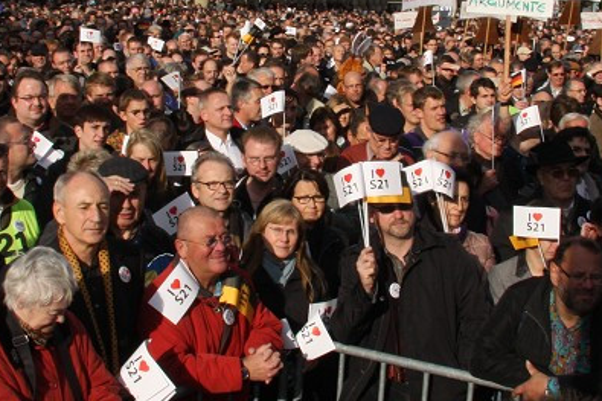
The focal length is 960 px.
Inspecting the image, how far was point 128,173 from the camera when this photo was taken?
5550 millimetres

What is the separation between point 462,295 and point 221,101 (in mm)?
3445

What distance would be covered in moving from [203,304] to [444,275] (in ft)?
4.02

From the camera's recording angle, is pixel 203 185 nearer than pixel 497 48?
Yes

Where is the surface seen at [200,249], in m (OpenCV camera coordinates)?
(-0.47, 0.22, 4.58)

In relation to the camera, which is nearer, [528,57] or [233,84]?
[233,84]

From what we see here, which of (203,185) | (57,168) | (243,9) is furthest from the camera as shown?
(243,9)

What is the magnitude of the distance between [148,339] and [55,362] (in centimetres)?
51

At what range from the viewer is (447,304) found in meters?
4.87

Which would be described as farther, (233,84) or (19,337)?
(233,84)

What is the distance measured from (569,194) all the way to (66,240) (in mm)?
3294

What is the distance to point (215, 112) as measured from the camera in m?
7.78

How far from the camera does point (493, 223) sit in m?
6.92

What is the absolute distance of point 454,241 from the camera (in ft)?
16.3

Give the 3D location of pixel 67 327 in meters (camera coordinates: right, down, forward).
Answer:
(-0.97, 0.52, 4.11)

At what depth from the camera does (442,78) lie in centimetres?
1470

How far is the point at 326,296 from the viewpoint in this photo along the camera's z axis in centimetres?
534

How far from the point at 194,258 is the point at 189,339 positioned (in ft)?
1.26

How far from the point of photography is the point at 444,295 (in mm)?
4880

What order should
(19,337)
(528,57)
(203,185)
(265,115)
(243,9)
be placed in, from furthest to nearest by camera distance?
(243,9), (528,57), (265,115), (203,185), (19,337)

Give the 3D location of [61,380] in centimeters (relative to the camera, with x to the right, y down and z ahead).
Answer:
(-97, 72, 404)

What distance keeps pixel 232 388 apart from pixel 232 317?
1.23 ft

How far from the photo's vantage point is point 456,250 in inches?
194
